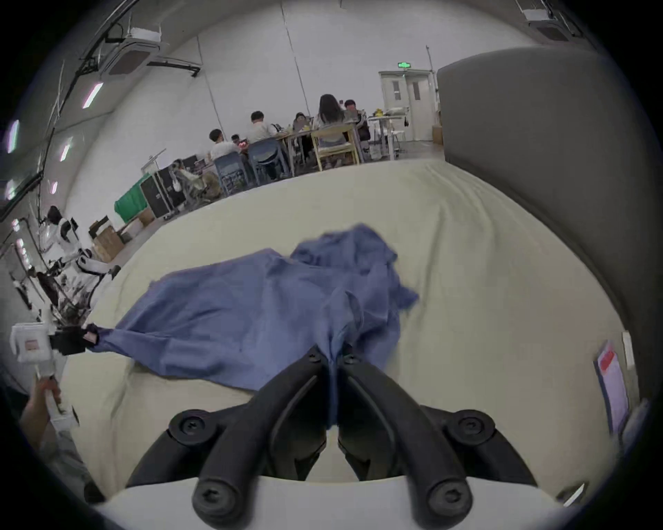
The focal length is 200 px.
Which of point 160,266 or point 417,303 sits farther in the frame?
point 160,266

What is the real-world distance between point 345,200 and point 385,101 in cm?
567.5

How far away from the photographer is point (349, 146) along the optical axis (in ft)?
7.697

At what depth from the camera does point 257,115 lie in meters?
2.293

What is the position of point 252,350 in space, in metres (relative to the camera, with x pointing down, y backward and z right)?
(0.111, -0.230, -0.104)

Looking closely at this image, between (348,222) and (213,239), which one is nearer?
(348,222)

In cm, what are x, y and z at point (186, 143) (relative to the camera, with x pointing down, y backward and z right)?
(-391.6, -436.0, -464.4)

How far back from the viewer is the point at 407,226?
16.21 inches

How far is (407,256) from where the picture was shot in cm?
33.7

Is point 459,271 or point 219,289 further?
point 219,289

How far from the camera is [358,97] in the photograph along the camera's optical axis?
3.964m

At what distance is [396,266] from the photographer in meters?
0.326

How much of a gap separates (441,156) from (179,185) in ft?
16.203

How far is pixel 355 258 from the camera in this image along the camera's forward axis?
328 millimetres

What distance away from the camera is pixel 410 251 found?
0.349 meters

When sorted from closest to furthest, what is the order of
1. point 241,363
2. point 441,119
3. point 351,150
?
point 241,363, point 441,119, point 351,150

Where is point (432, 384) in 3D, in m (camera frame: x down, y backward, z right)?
(0.132, -0.173, 0.112)

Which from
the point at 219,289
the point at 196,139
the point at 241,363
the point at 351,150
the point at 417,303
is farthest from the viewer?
the point at 196,139

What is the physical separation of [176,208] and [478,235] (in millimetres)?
6008

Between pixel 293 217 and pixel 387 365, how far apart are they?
0.479m

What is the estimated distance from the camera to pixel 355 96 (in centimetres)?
394.8

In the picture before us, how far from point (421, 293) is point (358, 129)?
3.811 m

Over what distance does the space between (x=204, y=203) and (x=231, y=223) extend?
3.860 meters
